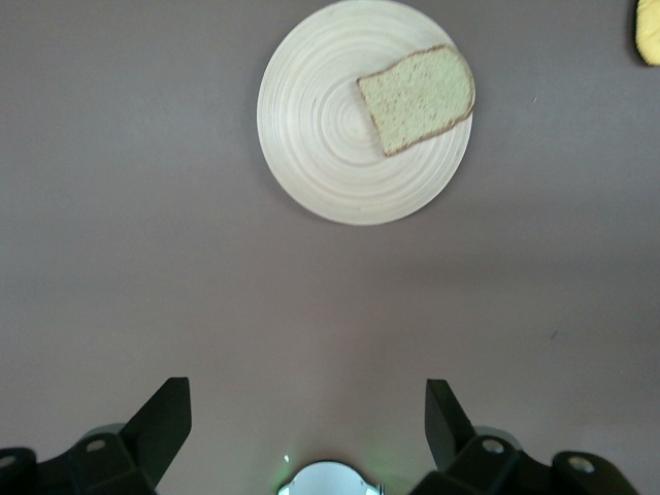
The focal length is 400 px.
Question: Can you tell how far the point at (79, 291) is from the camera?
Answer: Around 66.9 centimetres.

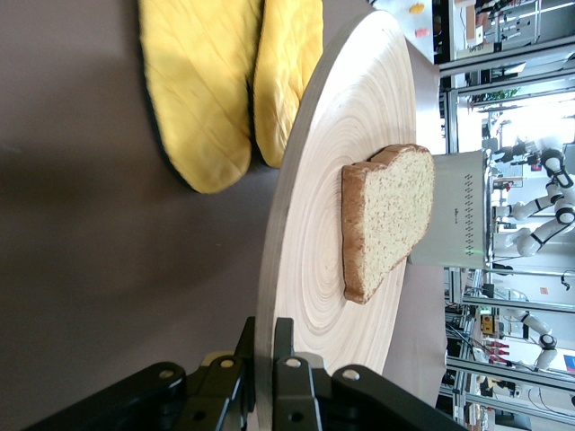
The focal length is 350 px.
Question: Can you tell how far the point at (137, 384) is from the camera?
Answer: Around 10.5 centimetres.

